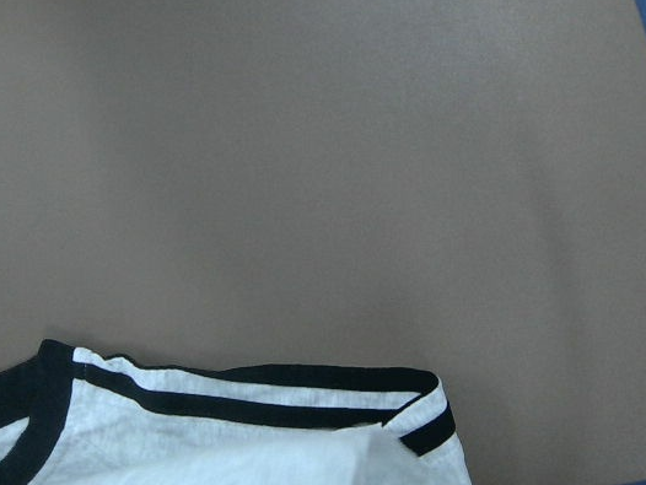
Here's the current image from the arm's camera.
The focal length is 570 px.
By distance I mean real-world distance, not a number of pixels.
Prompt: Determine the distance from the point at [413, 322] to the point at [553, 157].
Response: The actual distance between the point at [413, 322] and the point at [553, 157] is close to 10.5 cm.

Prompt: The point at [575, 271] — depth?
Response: From the lens, the point at [575, 271] is about 26.9 cm away.

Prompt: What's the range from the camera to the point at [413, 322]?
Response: The distance between the lens and the point at [413, 322] is 28.2 cm.

